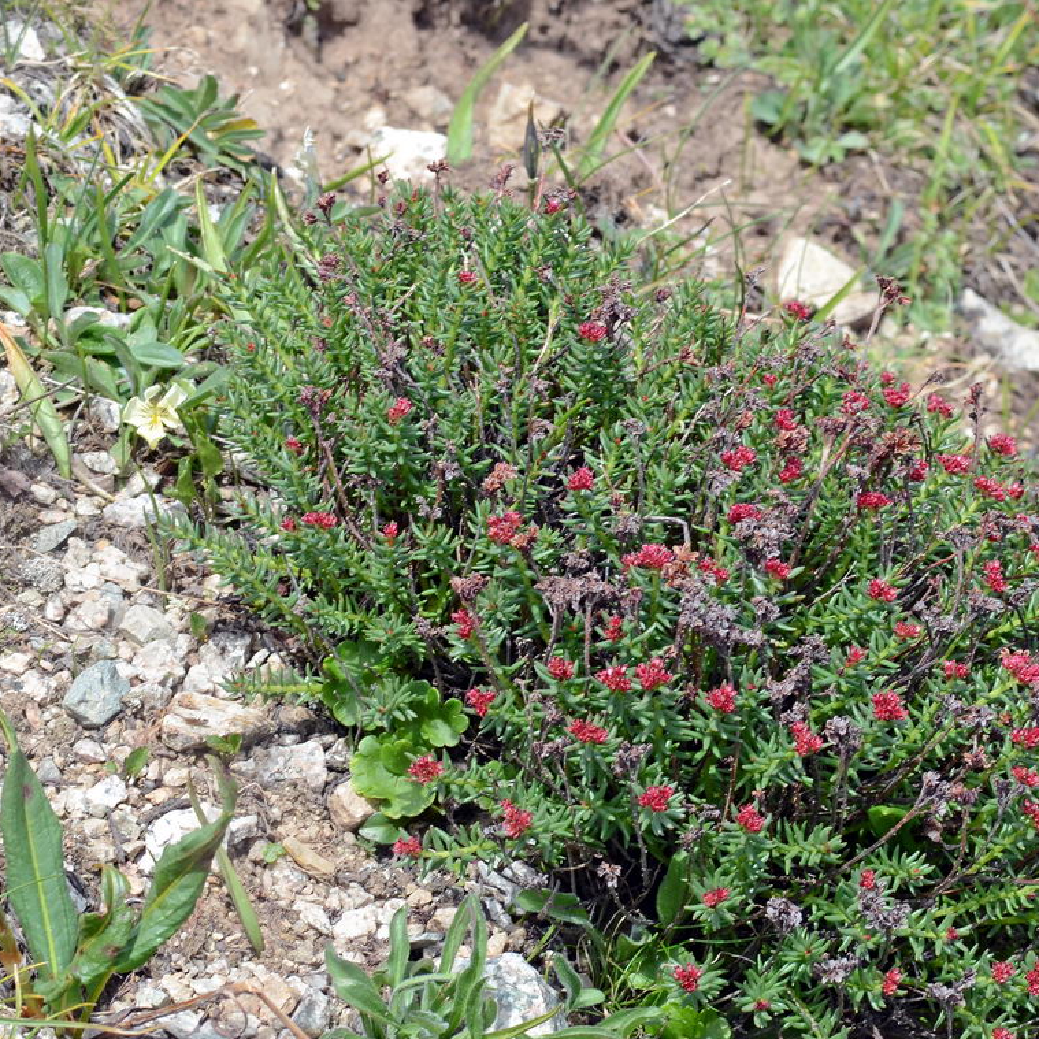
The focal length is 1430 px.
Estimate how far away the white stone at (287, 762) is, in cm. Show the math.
Opposite edges: (255, 765), (327, 765)
Actual size: about 16.7 cm
Apparent size = 327 - 255 = 72 px
Distance = focal length * actual size / apparent size = 1430 * 16.7 / 72 = 331.7 cm
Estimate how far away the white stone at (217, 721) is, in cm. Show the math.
Opposite edges: (160, 723), (274, 723)
Actual size: about 26.2 cm
Apparent size = 274 - 160 = 114 px
Distance = focal length * actual size / apparent size = 1430 * 26.2 / 114 = 328.6 cm
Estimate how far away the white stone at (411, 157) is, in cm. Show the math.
Opposite edges: (366, 154), (446, 154)
Actual size: about 26.5 cm
Apparent size = 446 - 366 = 80 px
Distance = focal length * actual size / apparent size = 1430 * 26.5 / 80 = 473.7 cm
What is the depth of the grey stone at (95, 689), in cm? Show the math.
Opposite edges: (63, 707), (115, 661)
Actual size: about 15.8 cm
Apparent size = sqrt((115 - 63)^2 + (707 - 661)^2) = 69 px
Distance = focal length * actual size / apparent size = 1430 * 15.8 / 69 = 327.4 cm
